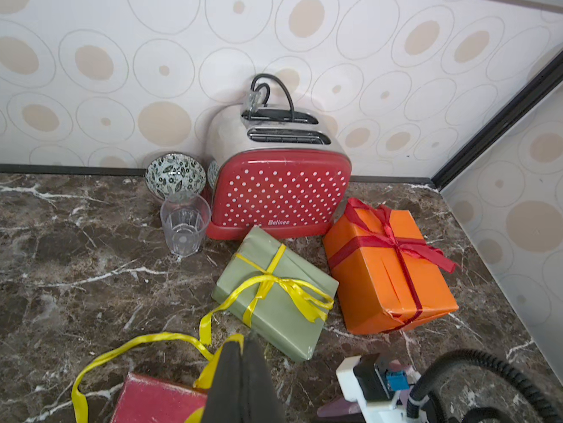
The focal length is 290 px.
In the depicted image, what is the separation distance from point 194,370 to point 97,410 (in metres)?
0.132

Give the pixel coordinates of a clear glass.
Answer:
(185, 224)

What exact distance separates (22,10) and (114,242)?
35.4 centimetres

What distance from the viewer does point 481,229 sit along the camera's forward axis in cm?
82.1

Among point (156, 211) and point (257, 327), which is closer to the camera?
point (257, 327)

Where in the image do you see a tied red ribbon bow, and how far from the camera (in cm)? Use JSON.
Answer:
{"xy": [392, 241], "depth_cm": 52.8}

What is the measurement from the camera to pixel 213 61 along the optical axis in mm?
475

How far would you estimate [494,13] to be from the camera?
53.8 centimetres

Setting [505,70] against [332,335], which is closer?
[332,335]

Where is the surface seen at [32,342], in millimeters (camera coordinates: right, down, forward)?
(-359, 176, 374)

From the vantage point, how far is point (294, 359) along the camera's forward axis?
46.8 centimetres

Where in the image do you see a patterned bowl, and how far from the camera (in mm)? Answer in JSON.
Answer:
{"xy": [174, 173], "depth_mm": 579}

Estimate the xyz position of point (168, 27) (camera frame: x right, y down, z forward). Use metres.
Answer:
(-0.176, -0.268, 0.412)

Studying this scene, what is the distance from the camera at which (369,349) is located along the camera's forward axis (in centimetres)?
54.0

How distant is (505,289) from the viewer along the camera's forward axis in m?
0.775

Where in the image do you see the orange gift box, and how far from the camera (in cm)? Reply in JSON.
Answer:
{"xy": [388, 276], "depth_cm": 49.8}

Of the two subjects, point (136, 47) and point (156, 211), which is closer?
point (136, 47)

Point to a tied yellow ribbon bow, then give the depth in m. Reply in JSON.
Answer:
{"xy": [295, 293], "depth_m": 0.466}

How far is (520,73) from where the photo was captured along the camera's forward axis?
2.172 feet

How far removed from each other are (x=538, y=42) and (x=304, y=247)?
57.6 centimetres

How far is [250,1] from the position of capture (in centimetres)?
41.7

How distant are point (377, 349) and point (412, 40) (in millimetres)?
516
